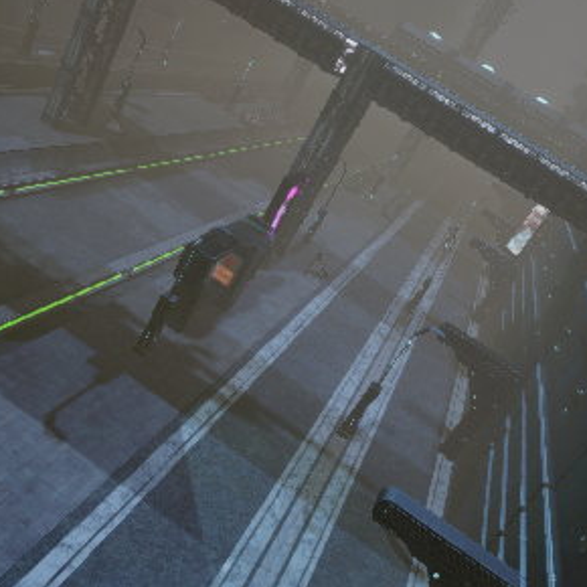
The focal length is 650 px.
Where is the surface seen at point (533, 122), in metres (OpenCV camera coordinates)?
(22.09, -15.74, 58.45)

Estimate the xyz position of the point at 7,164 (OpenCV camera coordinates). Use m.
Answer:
(-13.41, -6.07, 30.78)

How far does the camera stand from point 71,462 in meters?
17.7

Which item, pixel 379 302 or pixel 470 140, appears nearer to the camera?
pixel 470 140

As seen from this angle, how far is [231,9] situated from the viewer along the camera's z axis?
100ft

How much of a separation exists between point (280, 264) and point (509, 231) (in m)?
25.4

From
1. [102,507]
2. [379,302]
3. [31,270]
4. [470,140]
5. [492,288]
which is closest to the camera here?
[102,507]

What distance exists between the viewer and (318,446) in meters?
23.6

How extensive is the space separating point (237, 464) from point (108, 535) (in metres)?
5.24

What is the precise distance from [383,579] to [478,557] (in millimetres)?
6077

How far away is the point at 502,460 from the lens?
69.0 feet

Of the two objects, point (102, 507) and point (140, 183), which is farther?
point (140, 183)

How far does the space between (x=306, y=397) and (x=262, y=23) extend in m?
17.3

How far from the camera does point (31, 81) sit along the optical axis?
130 feet

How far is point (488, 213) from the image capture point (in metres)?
52.8

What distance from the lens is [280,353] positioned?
27696mm

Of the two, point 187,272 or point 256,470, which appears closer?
point 256,470

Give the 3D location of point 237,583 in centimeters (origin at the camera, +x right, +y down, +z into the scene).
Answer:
(-142, 754, 1707)

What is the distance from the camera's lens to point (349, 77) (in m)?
29.4

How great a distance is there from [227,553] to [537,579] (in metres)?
8.02

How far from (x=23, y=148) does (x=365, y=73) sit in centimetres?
1682

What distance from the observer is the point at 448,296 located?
45.3 m

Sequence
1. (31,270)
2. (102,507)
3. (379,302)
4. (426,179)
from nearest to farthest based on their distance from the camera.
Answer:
(102,507) < (31,270) < (379,302) < (426,179)
